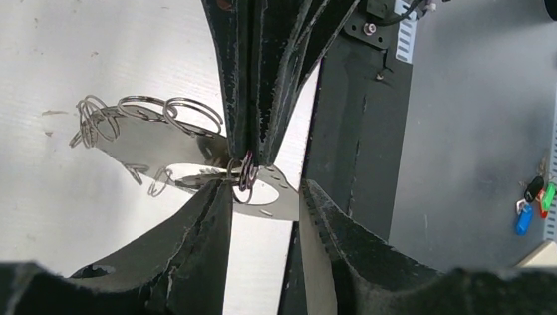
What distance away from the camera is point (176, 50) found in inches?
14.61

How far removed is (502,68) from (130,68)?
1.715 ft

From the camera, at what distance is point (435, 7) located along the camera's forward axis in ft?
1.78

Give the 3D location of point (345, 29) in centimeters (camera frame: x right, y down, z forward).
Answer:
(7.1, -13.7, 45.9)

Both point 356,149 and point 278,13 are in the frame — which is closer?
point 278,13

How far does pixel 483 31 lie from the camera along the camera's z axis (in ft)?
1.95

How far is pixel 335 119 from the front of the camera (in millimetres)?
462

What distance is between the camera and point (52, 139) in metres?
0.32

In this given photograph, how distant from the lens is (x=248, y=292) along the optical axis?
411 millimetres

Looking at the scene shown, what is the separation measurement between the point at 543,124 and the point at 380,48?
1.180 feet

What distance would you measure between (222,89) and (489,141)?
573 millimetres

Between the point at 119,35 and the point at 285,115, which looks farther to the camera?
the point at 119,35

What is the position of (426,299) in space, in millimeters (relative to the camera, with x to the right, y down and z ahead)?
(13, 12, 39)

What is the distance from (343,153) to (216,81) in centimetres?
16.1

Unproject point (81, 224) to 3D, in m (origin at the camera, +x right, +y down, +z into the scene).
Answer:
(-0.154, 0.052, 0.335)

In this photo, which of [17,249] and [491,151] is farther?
[491,151]

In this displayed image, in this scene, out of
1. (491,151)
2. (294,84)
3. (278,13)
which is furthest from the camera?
(491,151)

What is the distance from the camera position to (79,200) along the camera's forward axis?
1.097ft

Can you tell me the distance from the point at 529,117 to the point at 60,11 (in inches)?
25.29

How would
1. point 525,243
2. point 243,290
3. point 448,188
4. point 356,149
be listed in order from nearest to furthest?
point 243,290, point 356,149, point 448,188, point 525,243

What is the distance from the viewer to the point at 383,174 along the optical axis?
0.50m

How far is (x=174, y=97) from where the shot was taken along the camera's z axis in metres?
0.37

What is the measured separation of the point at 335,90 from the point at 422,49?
0.15m
